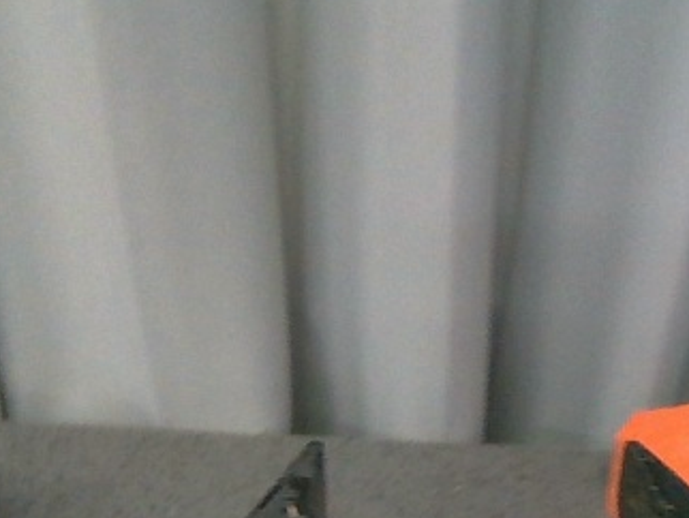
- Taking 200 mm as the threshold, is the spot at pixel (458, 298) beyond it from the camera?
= yes
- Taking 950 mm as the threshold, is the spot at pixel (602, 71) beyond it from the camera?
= no
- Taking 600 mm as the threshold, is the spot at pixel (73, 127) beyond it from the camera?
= no
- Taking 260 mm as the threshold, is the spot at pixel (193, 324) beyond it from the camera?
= yes
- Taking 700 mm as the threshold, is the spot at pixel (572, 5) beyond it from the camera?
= no
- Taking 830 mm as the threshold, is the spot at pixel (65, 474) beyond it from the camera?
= no
